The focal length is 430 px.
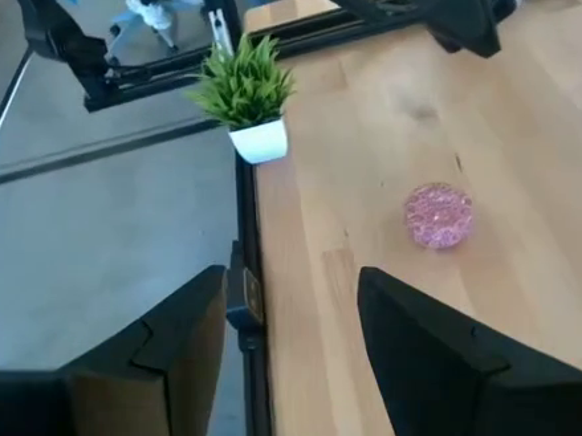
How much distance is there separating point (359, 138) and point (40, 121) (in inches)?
92.50

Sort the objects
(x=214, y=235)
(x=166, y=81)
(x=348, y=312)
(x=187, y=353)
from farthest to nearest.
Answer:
(x=214, y=235), (x=166, y=81), (x=348, y=312), (x=187, y=353)

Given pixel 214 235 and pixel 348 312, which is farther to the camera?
pixel 214 235

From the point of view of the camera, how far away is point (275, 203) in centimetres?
52.2

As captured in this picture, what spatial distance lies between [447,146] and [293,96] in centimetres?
23.2

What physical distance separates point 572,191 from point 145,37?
2.570 meters

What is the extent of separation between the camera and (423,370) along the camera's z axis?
3.04 inches

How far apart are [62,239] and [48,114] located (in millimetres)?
988

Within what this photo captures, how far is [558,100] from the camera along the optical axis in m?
0.525

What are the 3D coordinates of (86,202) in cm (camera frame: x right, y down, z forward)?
(-90.5, -7.1, 184.4)

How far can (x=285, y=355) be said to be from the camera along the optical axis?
1.351 ft

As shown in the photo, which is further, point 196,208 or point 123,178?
point 123,178

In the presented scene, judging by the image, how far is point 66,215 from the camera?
1818 millimetres

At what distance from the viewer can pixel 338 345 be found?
0.408m

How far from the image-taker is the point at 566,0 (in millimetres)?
628

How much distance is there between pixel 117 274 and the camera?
5.197 ft

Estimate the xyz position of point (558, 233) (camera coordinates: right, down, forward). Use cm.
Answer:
(25.3, 1.5, 42.9)

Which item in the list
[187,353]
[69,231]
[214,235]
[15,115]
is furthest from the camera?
[15,115]

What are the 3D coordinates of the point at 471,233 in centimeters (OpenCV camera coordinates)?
(18.0, 1.6, 44.7)

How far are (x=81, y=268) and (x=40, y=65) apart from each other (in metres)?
1.824

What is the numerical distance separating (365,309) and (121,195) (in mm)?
1884

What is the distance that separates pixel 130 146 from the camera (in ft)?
6.600

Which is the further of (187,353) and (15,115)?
(15,115)
